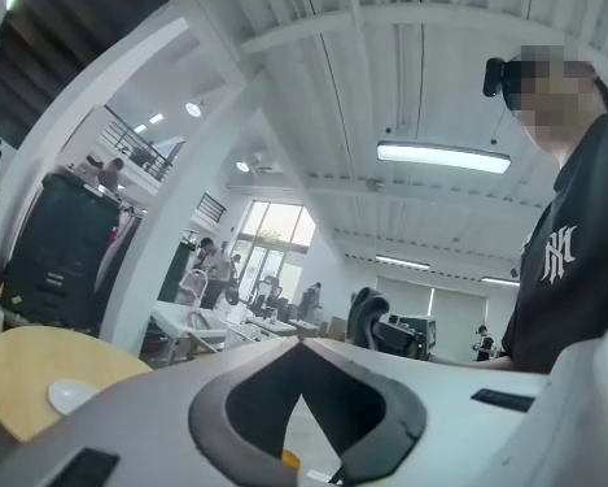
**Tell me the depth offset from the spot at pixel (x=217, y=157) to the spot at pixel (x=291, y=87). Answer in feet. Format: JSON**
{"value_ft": 0.8}

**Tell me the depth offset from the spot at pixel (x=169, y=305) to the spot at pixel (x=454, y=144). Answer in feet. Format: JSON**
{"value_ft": 0.8}

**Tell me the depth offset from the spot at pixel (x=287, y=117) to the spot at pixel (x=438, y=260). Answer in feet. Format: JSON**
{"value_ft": 5.3}

